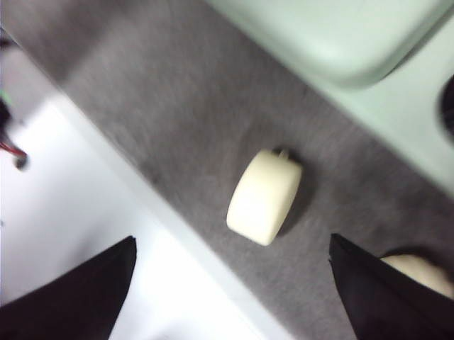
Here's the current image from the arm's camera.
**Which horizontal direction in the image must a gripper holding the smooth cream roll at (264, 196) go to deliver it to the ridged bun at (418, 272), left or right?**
Right.

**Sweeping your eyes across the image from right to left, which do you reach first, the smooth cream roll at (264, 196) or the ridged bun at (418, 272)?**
The ridged bun.

